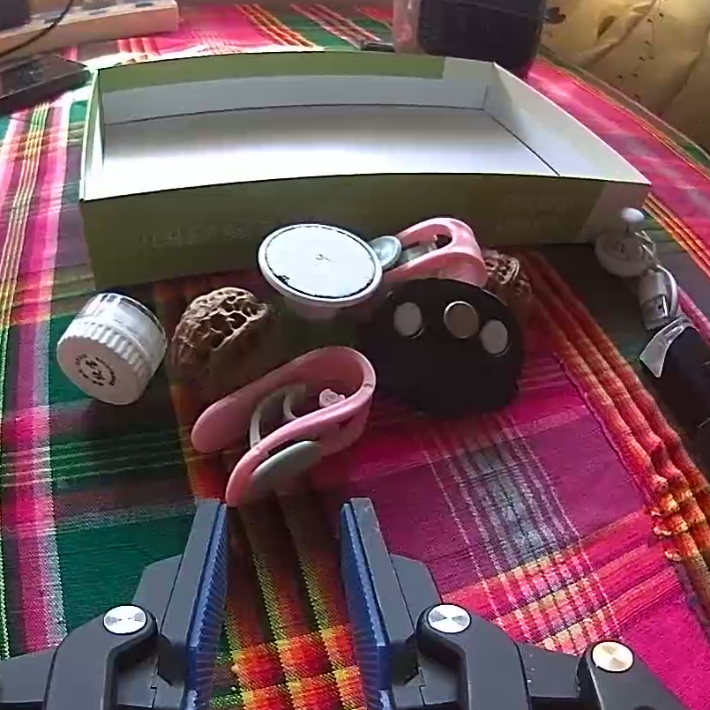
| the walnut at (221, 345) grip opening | 3.1cm |
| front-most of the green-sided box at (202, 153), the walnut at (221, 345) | the walnut |
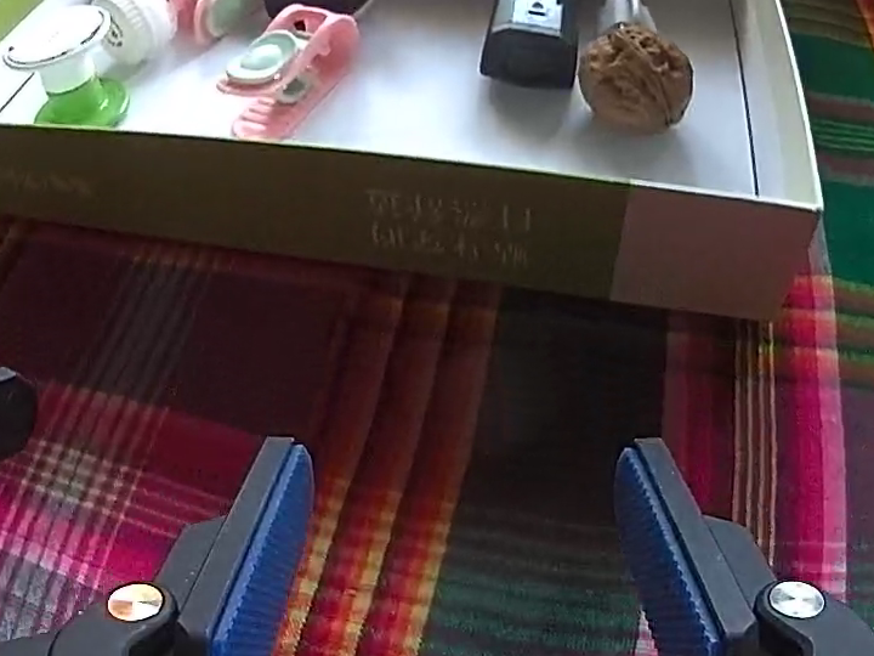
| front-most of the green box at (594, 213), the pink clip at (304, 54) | the green box |
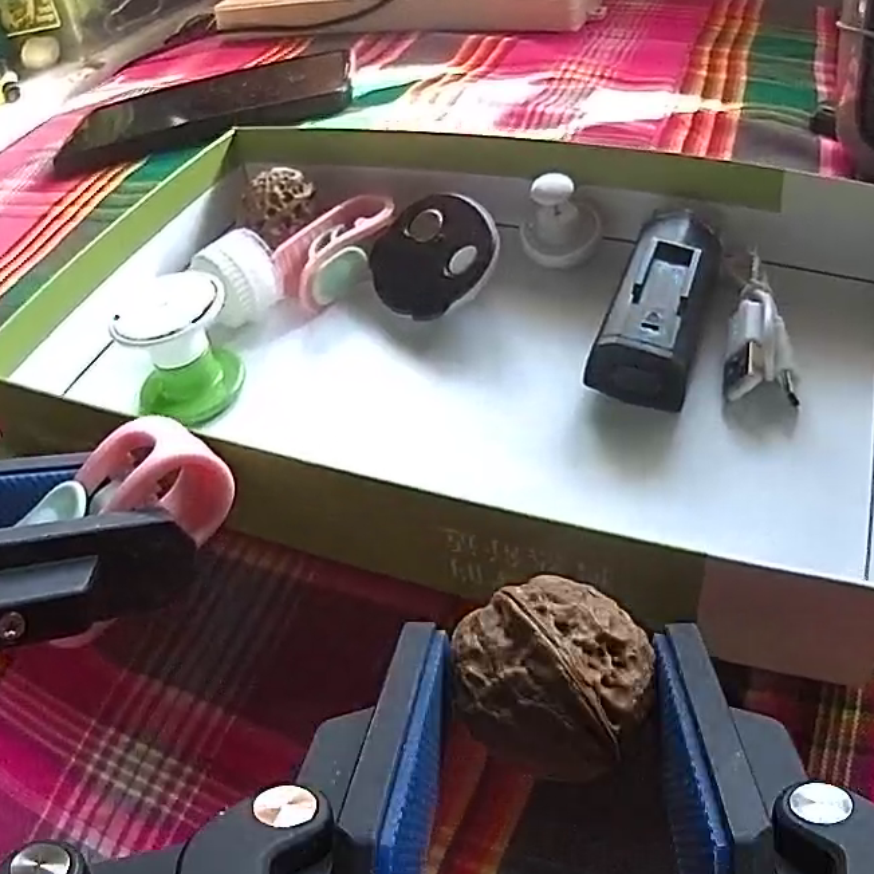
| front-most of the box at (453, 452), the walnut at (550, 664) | the walnut |
